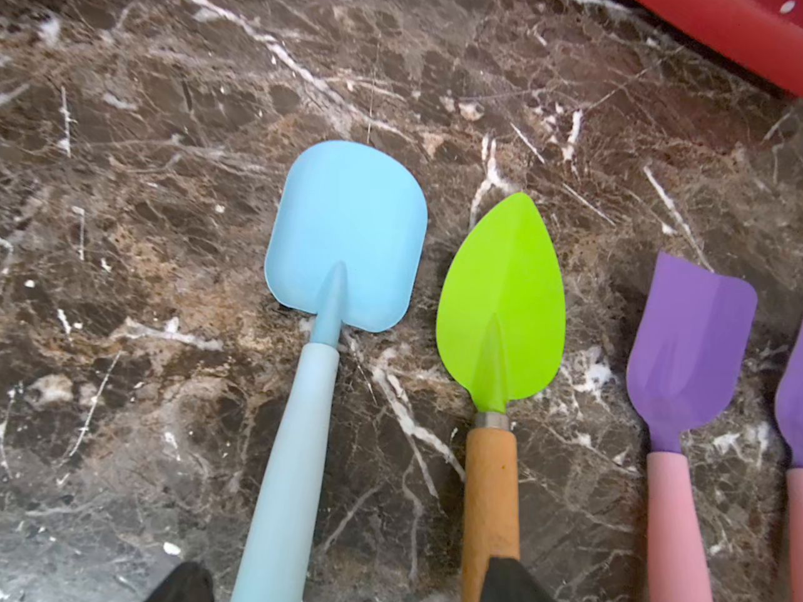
In this image, the farther of the wooden handle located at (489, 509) and the green shovel located at (502, 311) from the gripper's fingertips is the green shovel.
direction to move the wooden handle to reach the blue shovel located at (347, 238), left or right: left
The answer for where the wooden handle is vertically in the image relative to the blue shovel located at (347, 238) is down.
